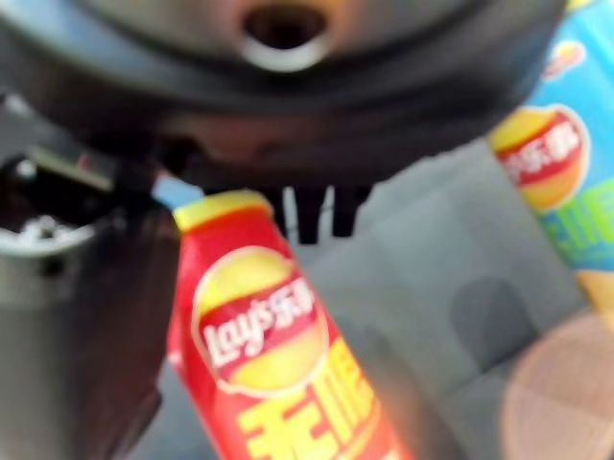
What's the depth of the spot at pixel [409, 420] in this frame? ~23.2 cm
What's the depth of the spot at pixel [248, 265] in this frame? ~9.6 cm
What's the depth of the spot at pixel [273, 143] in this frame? ~5.4 cm
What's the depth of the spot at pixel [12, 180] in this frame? ~4.9 cm
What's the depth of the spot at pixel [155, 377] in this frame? ~8.1 cm
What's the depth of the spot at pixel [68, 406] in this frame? ~5.9 cm
